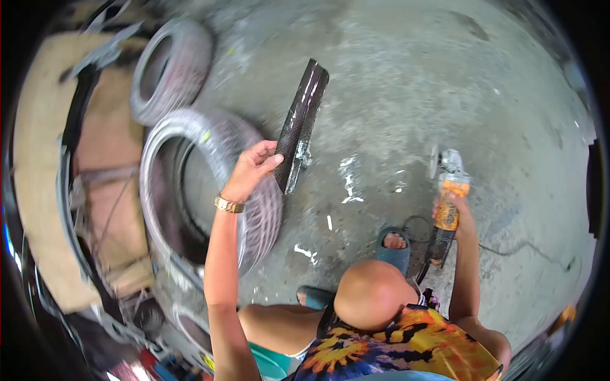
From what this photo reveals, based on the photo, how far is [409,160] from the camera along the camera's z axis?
54.8 centimetres

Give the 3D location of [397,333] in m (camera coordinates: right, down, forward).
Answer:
(0.143, 0.222, 0.209)

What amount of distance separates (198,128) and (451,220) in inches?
26.49

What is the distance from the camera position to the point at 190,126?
48.9 centimetres

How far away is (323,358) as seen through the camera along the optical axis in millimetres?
201

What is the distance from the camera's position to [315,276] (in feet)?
2.328

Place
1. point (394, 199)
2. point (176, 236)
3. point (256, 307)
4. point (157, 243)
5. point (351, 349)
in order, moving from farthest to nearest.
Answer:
point (176, 236) > point (157, 243) > point (394, 199) > point (256, 307) > point (351, 349)

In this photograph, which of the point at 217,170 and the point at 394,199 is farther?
the point at 394,199

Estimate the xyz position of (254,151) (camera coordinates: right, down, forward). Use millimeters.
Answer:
(-91, -67, 344)

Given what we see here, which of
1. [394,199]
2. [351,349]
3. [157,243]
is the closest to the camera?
[351,349]

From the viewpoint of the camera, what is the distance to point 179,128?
0.521 metres

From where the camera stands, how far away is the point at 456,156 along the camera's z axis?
12.33 inches

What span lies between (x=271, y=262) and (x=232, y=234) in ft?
1.587

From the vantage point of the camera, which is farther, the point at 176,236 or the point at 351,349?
the point at 176,236

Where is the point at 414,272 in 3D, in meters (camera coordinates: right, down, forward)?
(0.398, 0.305, 0.576)

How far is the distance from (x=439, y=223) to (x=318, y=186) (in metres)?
0.402

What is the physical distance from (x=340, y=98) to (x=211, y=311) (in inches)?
26.08

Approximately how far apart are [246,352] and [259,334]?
0.190 meters

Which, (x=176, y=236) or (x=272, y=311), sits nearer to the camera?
(x=272, y=311)

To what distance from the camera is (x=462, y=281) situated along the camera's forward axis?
11.23 inches

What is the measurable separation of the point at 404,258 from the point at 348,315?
0.387m

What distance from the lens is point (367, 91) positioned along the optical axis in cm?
54.4

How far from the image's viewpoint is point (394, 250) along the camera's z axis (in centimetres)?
54.7
